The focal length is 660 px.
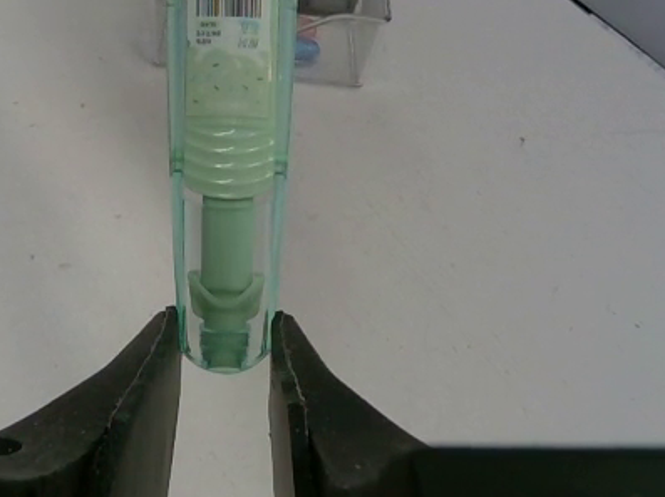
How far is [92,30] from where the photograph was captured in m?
0.464

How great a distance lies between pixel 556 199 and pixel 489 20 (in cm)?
19.0

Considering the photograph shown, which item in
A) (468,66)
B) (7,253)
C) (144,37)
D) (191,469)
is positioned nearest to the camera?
(191,469)

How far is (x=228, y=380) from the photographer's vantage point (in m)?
0.341

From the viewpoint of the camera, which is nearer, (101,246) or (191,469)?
(191,469)

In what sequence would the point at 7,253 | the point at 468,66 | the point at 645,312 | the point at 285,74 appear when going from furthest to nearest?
1. the point at 468,66
2. the point at 645,312
3. the point at 7,253
4. the point at 285,74

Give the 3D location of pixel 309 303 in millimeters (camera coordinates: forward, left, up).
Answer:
(378, 14, -32)

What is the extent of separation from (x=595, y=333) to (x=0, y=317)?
34.2 cm

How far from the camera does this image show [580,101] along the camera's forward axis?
53.3 cm

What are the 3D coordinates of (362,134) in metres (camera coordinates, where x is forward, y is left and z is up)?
(0.463, -0.020, 0.079)

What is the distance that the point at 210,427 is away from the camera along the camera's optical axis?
1.066 ft

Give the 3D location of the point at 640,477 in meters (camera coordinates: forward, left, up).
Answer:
(0.036, -0.016, -0.012)

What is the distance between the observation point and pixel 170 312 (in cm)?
14.1

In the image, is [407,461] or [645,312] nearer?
[407,461]

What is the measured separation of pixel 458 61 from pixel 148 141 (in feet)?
0.838

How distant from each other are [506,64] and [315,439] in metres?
0.510

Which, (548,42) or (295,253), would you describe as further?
(548,42)

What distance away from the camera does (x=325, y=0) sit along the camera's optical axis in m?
0.509

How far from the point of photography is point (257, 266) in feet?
0.449

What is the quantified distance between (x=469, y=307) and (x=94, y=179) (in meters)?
0.240

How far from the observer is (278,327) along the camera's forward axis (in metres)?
0.136

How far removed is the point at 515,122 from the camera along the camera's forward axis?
50.2 centimetres

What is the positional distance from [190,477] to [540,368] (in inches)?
8.13
